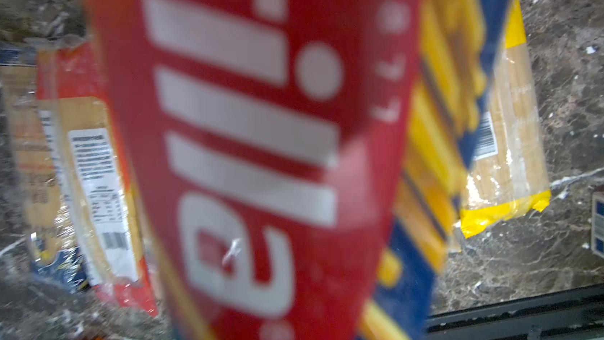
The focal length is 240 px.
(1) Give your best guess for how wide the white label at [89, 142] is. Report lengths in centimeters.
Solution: A gripper closing on the white label at [89, 142] needs an opening of about 3.6 cm.
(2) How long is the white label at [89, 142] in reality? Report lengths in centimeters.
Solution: In real life, the white label at [89, 142] is about 15.7 cm long.
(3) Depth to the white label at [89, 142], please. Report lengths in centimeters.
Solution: Looking through the camera, the white label at [89, 142] is about 23.5 cm away.
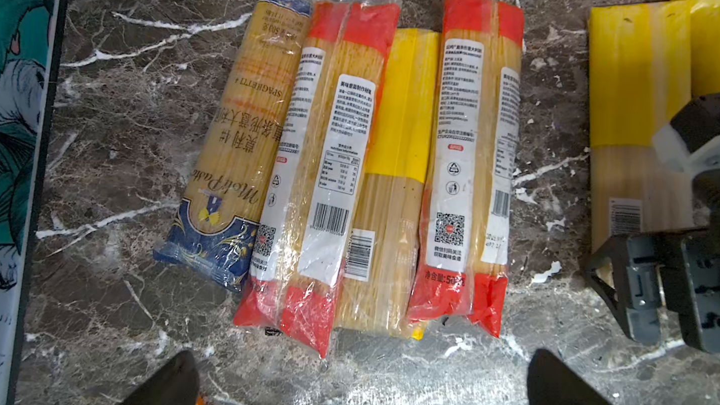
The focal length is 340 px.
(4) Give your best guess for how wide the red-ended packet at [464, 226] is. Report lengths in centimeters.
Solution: A gripper closing on the red-ended packet at [464, 226] needs an opening of about 7.6 cm.
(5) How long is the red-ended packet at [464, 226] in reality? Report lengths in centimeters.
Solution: In real life, the red-ended packet at [464, 226] is about 26.4 cm long.
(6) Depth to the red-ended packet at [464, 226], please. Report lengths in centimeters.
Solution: Looking through the camera, the red-ended packet at [464, 226] is about 26.9 cm away.
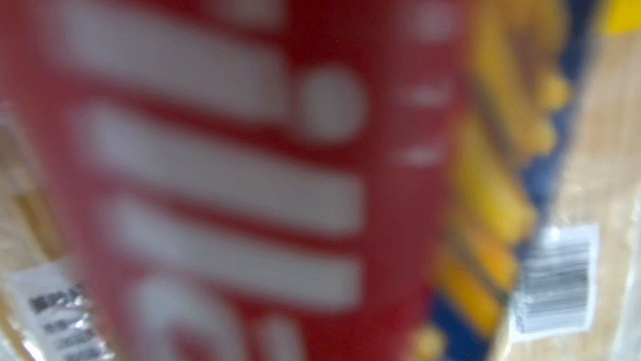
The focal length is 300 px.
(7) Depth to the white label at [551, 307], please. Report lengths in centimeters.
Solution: Looking through the camera, the white label at [551, 307] is about 9.1 cm away.
